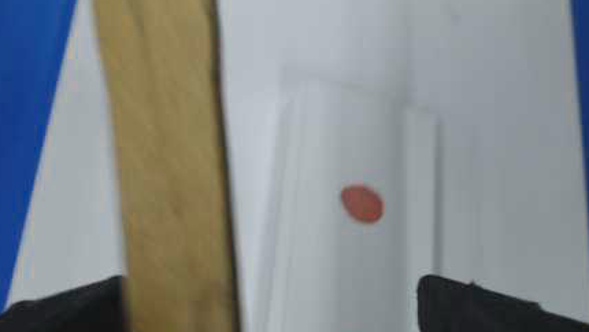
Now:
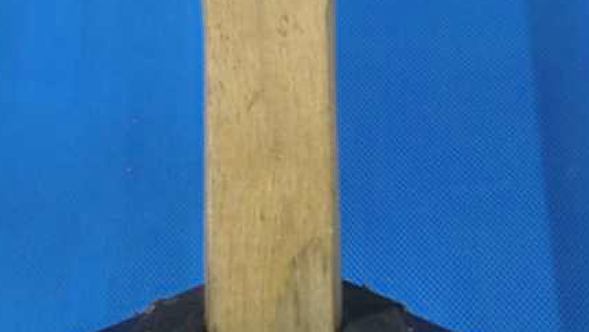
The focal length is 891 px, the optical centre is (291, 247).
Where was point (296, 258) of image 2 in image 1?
moved
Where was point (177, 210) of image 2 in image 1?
out of view
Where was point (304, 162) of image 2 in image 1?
moved
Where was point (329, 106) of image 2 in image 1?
moved
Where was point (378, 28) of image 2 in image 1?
out of view
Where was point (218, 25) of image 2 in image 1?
moved
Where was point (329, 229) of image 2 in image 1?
moved
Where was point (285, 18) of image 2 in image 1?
moved
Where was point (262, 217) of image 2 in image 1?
moved
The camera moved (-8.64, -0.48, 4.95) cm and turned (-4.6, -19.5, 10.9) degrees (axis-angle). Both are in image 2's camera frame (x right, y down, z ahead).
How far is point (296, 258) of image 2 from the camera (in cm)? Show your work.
In image 1: it moved, so can't triangulate
Depth by eye ≈ 11.2 cm
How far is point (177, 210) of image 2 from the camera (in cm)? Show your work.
In image 1: out of view, so can't triangulate
Depth by eye ≈ 27.1 cm
